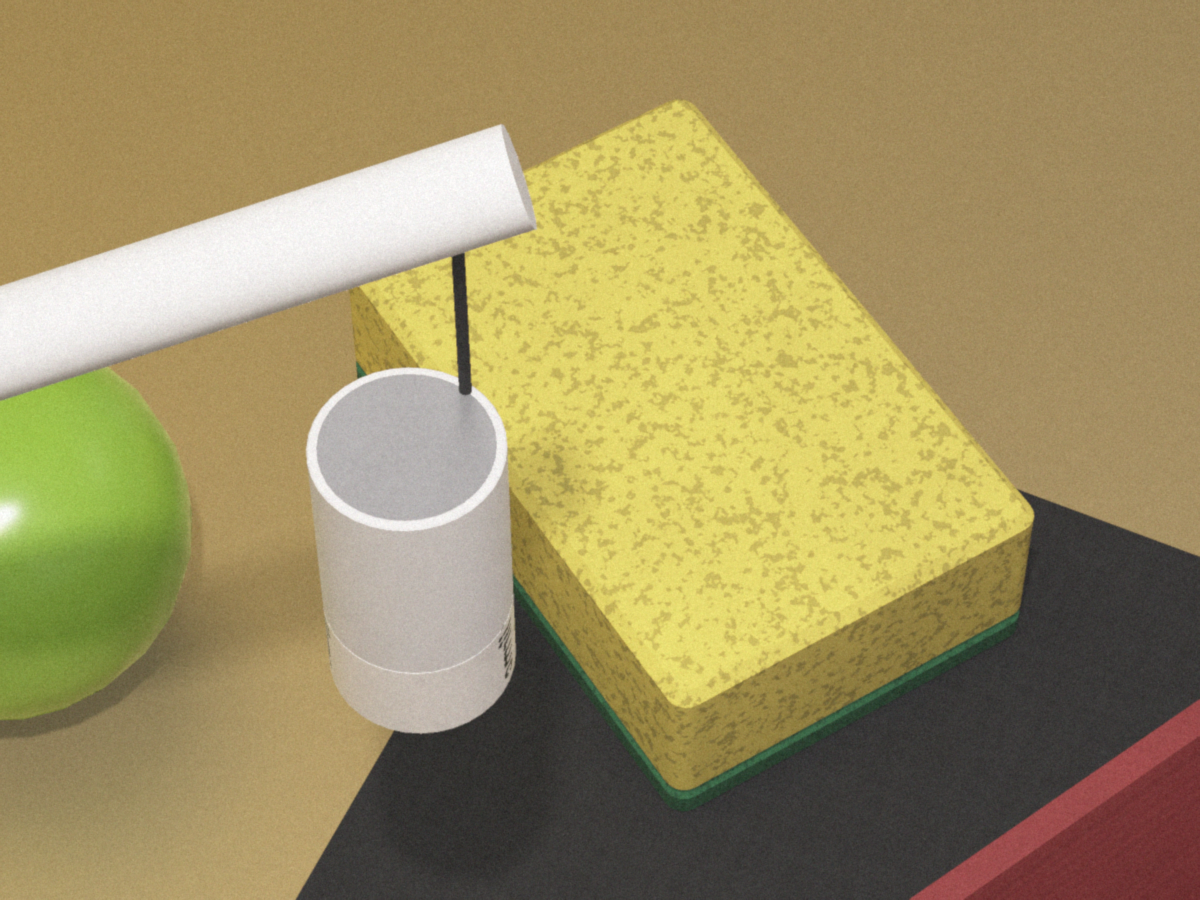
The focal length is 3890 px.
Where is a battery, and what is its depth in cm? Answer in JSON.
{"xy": [414, 548], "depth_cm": 49.9}
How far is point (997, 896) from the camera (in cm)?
57.4
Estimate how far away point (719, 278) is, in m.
0.682
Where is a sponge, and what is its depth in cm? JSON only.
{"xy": [711, 459], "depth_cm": 65.9}
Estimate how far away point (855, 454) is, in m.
0.660
